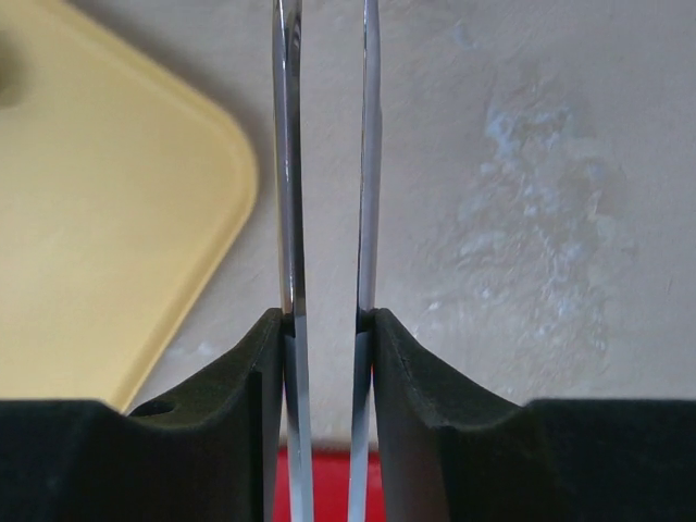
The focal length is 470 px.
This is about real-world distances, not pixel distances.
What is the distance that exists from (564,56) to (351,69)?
0.316 ft

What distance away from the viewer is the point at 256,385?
0.281 ft

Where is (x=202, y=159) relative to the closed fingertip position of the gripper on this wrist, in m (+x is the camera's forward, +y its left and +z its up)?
(0.053, 0.056, 0.061)

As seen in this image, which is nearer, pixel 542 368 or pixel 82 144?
pixel 82 144

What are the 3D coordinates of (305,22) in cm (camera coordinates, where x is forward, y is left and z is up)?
(19.5, 1.8, 9.9)

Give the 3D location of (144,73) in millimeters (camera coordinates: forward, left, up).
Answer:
(190, 83, 76)

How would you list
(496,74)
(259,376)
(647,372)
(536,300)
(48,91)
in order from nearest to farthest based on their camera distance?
(259,376) → (48,91) → (496,74) → (536,300) → (647,372)

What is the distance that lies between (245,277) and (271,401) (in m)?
0.13

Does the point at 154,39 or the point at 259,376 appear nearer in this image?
the point at 259,376

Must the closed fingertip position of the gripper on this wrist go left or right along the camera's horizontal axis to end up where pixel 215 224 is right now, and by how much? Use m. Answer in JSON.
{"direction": "left", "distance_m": 0.053}

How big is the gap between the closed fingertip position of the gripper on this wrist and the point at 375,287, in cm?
8.3

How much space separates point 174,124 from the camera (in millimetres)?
197

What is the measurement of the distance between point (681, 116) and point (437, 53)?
12.4 cm

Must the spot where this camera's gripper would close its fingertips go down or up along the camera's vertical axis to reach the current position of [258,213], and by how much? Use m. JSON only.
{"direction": "up", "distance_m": 0.039}

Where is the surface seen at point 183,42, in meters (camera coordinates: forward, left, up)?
(0.191, 0.068, 0.089)

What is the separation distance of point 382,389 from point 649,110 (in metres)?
0.20

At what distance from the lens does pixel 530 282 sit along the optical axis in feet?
0.79

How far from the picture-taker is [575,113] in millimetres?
221

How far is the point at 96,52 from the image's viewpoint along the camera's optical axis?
18.6 cm

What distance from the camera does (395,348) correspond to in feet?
0.35

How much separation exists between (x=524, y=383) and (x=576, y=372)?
0.03m

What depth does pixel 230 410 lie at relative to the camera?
70mm

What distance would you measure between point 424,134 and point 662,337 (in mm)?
176

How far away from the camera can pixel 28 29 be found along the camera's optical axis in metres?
0.18

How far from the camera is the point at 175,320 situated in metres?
0.21

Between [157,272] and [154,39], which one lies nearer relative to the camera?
[154,39]

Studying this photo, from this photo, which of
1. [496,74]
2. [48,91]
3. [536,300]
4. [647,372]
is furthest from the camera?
[647,372]
